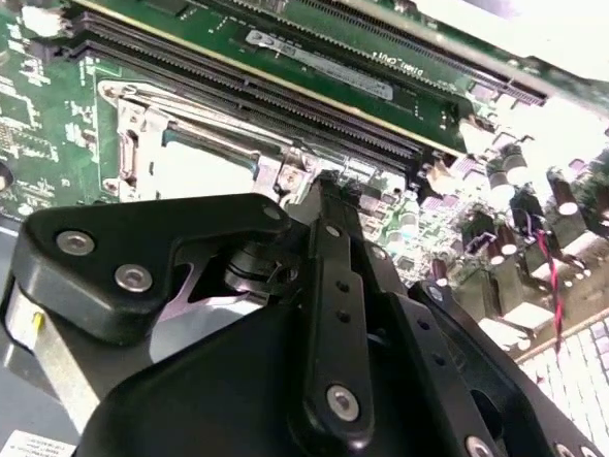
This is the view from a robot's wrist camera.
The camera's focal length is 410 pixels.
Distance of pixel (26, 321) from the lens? 7.3cm
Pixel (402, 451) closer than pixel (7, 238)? yes
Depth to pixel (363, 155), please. 16.2cm
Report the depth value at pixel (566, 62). 6.4cm
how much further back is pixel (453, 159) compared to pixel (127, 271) 6.8cm
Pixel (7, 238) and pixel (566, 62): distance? 27.8cm
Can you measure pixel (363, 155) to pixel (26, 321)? 12.4cm
